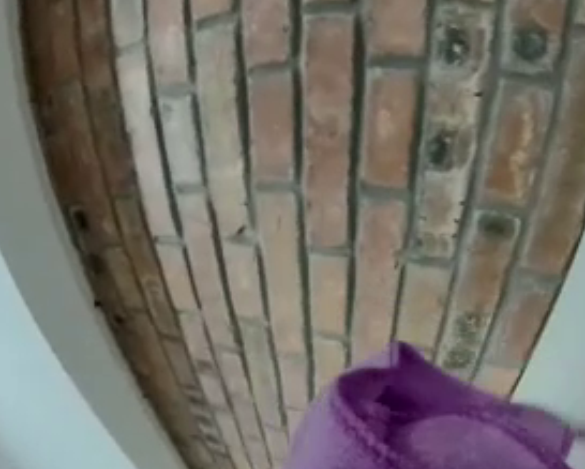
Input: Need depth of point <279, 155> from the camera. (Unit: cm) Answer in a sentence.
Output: The estimated depth of point <279, 155> from the camera is 37.0 cm.
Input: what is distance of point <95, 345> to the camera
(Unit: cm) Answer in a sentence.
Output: Point <95, 345> appears at a camera distance of 51.3 cm.
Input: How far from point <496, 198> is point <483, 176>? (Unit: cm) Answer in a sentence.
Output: Going straight from point <483, 176> to point <496, 198> covers 2.5 cm.
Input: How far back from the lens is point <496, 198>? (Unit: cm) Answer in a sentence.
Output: Point <496, 198> is at a depth of 29.7 cm.
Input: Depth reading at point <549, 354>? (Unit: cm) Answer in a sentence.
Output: The scene depth at point <549, 354> is 27.8 cm.
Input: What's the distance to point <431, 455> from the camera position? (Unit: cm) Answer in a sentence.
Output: The camera is separated from point <431, 455> by 5.9 cm.
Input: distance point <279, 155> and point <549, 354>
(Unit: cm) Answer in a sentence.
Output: Point <279, 155> and point <549, 354> sit about 36.8 cm from each other.
